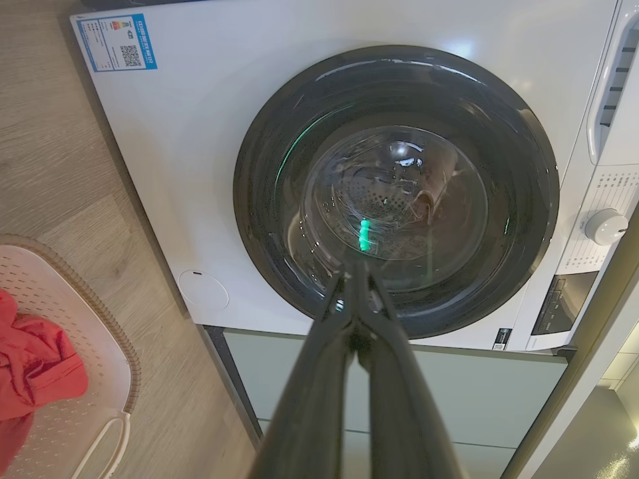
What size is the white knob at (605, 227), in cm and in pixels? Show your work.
True size ≈ 5.1 cm
Opposite edges: (593, 240), (619, 214)
Size in pixels = √((619 − 593)² + (240 − 214)²) = 37 px
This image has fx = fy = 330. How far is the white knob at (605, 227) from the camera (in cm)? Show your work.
Depth = focal length × true size ÷ size in pixels = 330 × 5.1 ÷ 37 = 45.5 cm
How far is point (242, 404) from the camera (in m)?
1.024
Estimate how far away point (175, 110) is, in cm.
47.7
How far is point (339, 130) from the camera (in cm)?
45.7
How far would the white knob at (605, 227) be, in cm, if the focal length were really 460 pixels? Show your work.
Depth = focal length × true size ÷ size in pixels = 460 × 5.1 ÷ 37 = 63.4 cm
